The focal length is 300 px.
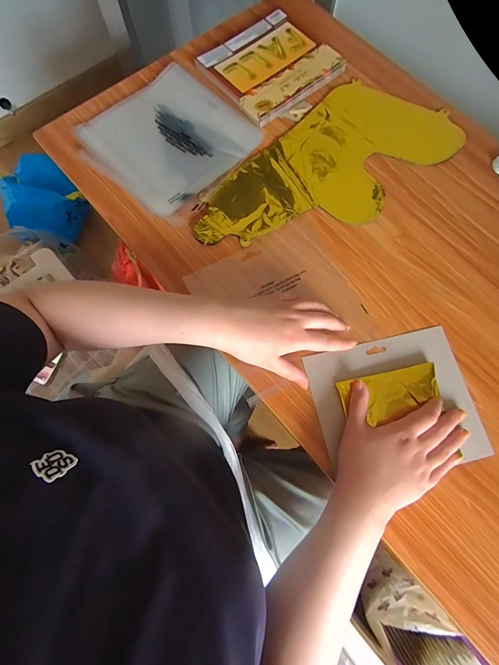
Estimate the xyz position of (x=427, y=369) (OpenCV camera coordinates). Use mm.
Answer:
(223, 46, 374)

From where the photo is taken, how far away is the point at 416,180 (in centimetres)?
45.4

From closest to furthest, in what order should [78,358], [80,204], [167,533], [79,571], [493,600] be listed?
[79,571] → [167,533] → [493,600] → [78,358] → [80,204]

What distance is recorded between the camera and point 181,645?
0.186 meters

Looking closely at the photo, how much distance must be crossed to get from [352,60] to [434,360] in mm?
521

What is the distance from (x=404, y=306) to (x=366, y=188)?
18.4cm

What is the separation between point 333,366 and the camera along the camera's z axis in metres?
0.379

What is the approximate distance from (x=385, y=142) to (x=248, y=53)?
27.1 cm

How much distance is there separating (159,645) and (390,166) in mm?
589

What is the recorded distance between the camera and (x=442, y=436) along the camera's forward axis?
34.1 centimetres

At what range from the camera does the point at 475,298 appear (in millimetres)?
407

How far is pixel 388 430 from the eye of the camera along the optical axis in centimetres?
33.2

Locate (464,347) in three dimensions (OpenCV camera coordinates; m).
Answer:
(0.280, 0.019, 0.389)

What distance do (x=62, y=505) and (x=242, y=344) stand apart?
0.204m

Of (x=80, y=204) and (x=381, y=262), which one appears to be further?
(x=80, y=204)

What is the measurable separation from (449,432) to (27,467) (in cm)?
40.7

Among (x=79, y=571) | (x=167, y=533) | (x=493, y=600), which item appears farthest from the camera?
(x=493, y=600)

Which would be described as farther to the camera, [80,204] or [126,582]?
[80,204]

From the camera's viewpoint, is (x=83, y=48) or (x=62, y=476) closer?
(x=62, y=476)

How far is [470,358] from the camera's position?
1.258 feet

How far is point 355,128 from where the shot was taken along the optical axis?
472 millimetres

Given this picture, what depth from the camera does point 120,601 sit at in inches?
7.23

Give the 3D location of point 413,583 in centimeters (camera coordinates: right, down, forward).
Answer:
(45.3, 69.1, 82.6)
